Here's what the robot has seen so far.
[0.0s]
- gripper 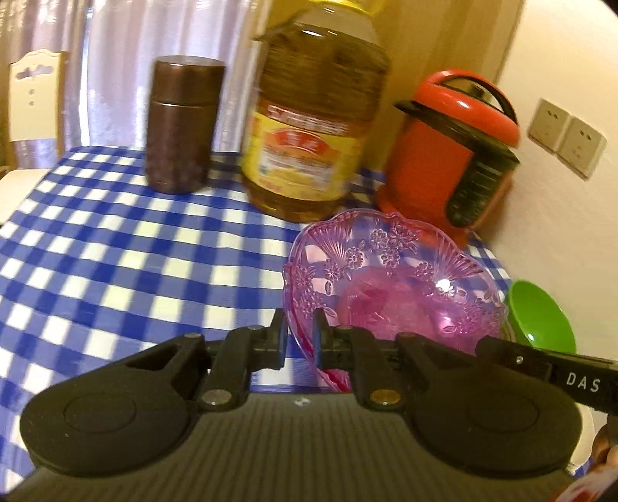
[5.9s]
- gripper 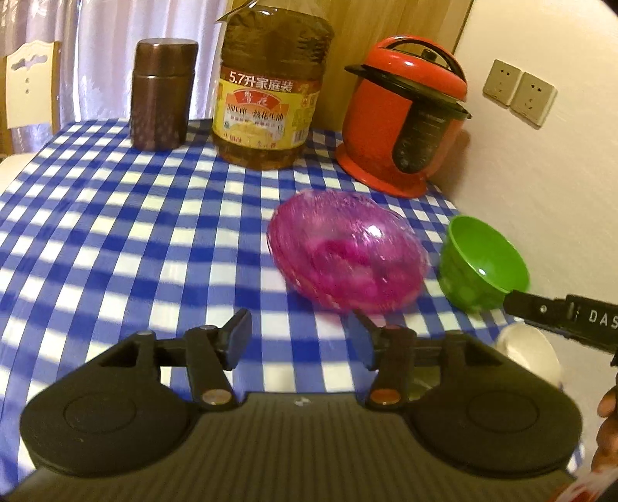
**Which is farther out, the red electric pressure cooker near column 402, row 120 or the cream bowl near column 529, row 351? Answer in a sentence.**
Comparing the red electric pressure cooker near column 402, row 120 with the cream bowl near column 529, row 351, the object at greater depth is the red electric pressure cooker.

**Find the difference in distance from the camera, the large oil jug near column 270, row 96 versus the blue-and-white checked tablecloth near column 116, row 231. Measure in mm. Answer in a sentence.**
The depth offset of the large oil jug near column 270, row 96 relative to the blue-and-white checked tablecloth near column 116, row 231 is 74 mm.

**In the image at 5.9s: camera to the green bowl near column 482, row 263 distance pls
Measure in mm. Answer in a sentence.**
Looking through the camera, the green bowl near column 482, row 263 is about 382 mm away.

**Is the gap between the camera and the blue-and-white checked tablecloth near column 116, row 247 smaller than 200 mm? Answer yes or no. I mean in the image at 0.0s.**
no

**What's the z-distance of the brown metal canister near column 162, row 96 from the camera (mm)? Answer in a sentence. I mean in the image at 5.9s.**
The estimated depth of the brown metal canister near column 162, row 96 from the camera is 392 mm.

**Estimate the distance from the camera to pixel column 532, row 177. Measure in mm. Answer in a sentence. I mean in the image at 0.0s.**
The distance between the lens and pixel column 532, row 177 is 413 mm.

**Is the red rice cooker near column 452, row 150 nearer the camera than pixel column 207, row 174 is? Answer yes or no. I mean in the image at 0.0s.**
yes

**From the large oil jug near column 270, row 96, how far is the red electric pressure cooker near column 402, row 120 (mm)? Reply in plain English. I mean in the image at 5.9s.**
Straight-line distance, the large oil jug near column 270, row 96 to the red electric pressure cooker near column 402, row 120: 206 mm.

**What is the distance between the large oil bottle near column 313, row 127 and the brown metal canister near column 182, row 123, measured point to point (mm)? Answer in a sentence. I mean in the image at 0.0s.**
The distance separating the large oil bottle near column 313, row 127 and the brown metal canister near column 182, row 123 is roughly 181 mm.

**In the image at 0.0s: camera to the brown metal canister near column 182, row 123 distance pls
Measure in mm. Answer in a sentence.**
The brown metal canister near column 182, row 123 appears at a camera distance of 346 mm.

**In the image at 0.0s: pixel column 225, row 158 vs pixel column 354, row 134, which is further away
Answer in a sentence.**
As for pixel column 225, row 158 and pixel column 354, row 134, the farther away is pixel column 225, row 158.

